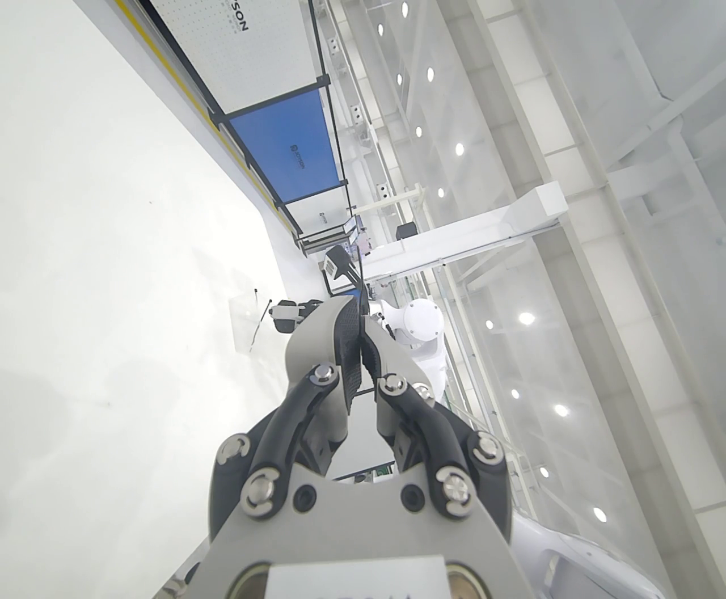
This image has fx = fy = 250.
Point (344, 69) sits 401.8 centimeters from the camera.
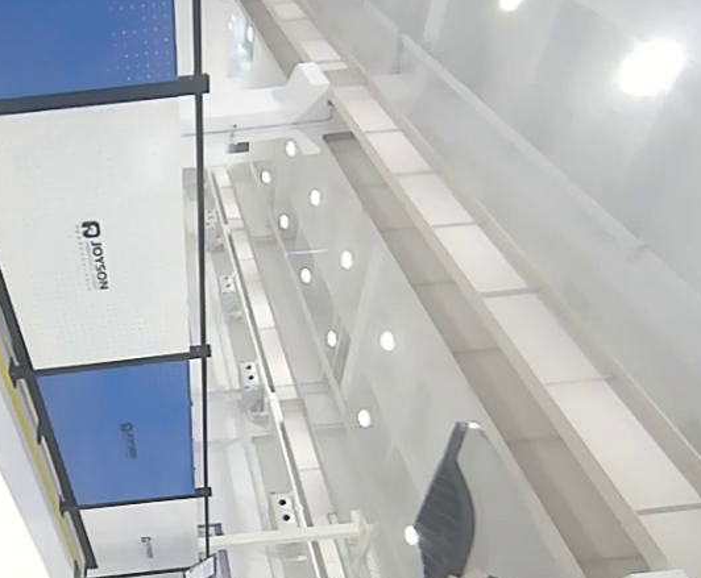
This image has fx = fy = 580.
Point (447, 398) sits 492.4 centimeters from the camera.
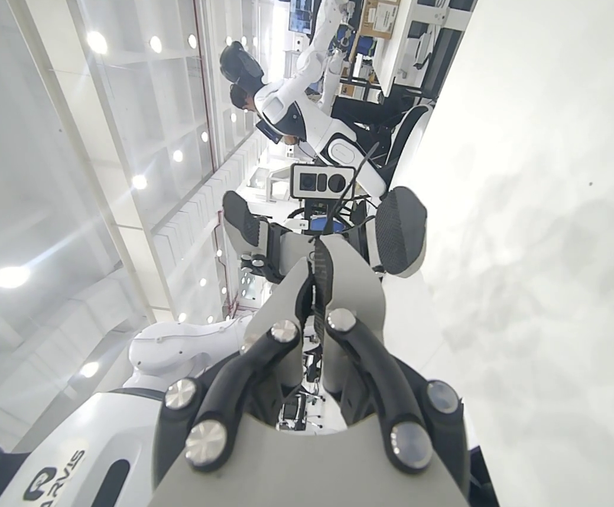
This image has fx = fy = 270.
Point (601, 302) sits 13.3 centimeters from the camera.
